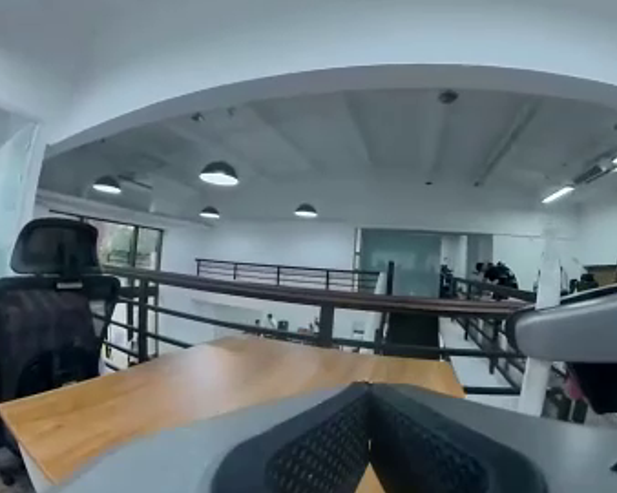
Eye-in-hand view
By my estimate, the spot at pixel (442,22) is 1.126 meters from the camera.
Comparing the spot at pixel (320,251) and the spot at pixel (278,134), the more distant object is the spot at pixel (320,251).
By my estimate, the spot at pixel (559,161) is 3.913 meters from the camera.
The spot at pixel (592,393) lies at roughly 0.104 meters from the camera.
The spot at pixel (263,346) appears at a camera distance of 1.176 meters.
By my estimate, the spot at pixel (482,81) is 1.137 meters from the camera.
